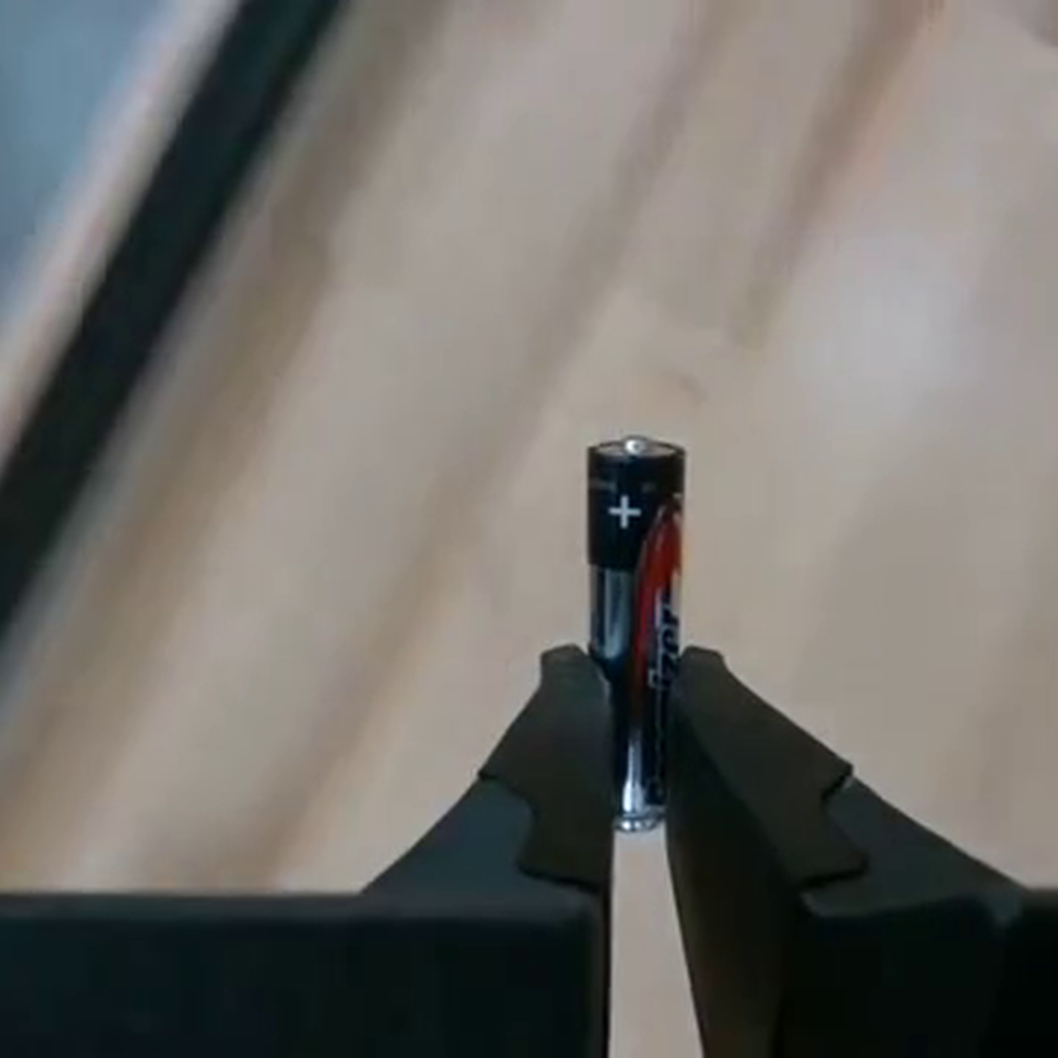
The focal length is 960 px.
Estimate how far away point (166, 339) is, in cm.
24.6
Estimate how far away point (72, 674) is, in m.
0.25
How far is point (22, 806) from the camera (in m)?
0.25
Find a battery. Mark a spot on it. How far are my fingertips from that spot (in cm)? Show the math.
Where the fingertips would meet: pixel (648, 703), depth ≈ 11.0 cm
Battery: pixel (633, 468), depth ≈ 9.3 cm
Forward = object depth − fingertip depth = 9.3 − 11.0 = -1.7 cm
Right of the fingertips ≈ -0.3 cm
Down from the fingertips ≈ -2.6 cm
Total distance = √(forward² + right² + down²) = √((-1.7)² + (-0.3)² + (-2.6)²) = 3.1 cm
